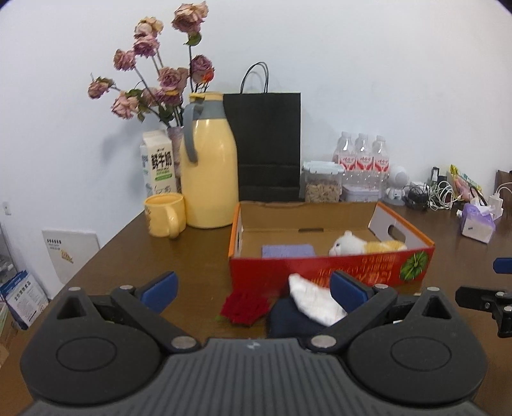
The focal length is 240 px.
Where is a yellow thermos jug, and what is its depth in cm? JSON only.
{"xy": [208, 146], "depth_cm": 50.0}
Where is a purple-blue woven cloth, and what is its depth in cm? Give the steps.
Pixel: (294, 250)
Edge pixels: (262, 251), (313, 250)
Span in pixels = √((313 - 262)² + (251 - 250)²) = 51 px
True span ≈ 9.8 cm
Depth = focal length · true span / span in pixels = 240 · 9.8 / 51 = 46.1 cm
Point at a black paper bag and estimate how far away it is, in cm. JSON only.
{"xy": [264, 122], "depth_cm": 61.7}
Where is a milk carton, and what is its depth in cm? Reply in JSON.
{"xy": [157, 146], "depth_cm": 57.5}
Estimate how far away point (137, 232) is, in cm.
53.4
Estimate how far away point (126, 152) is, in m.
0.755
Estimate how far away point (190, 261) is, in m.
0.424
